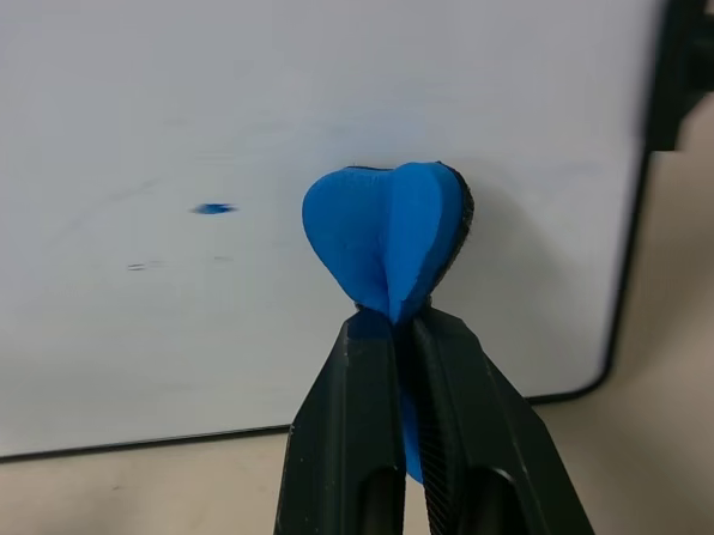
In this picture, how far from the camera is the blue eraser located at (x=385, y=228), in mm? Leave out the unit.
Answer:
95
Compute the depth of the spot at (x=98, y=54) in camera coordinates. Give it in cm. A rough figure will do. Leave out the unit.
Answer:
9
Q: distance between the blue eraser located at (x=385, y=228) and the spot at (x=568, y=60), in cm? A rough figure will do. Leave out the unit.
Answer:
5
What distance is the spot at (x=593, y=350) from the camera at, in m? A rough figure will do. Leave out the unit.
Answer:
0.14
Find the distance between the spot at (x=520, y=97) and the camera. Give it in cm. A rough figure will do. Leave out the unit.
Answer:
10
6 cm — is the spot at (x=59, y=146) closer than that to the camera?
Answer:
No
